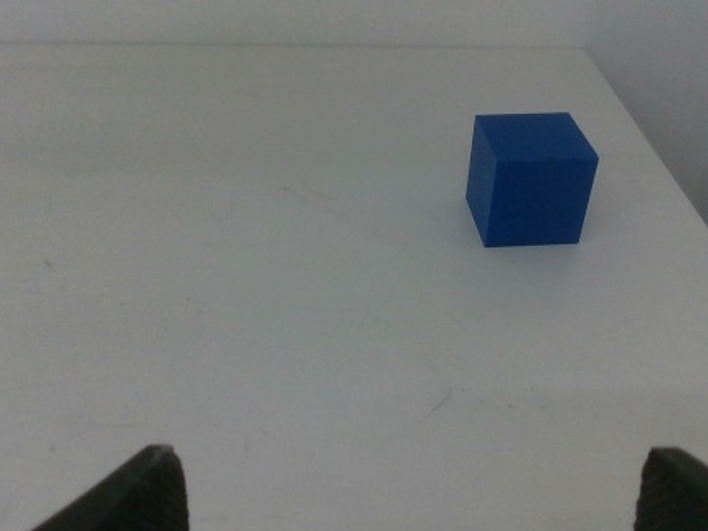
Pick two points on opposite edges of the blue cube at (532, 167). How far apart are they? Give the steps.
Real size ≈ 6.7 cm
Edges: (532, 114), (532, 244)
Size in the image = 244 − 114 = 130 px
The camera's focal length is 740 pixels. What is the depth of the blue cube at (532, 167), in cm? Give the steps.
Distance from the camera = focal length × real size ÷ size in the image = 740 × 6.7 ÷ 130 = 38.1 cm
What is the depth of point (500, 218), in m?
0.374
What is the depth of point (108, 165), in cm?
44.6
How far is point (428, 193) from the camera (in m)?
0.429
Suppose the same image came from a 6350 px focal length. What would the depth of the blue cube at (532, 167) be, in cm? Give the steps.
Distance from the camera = focal length × real size ÷ size in the image = 6350 × 6.7 ÷ 130 = 327.3 cm
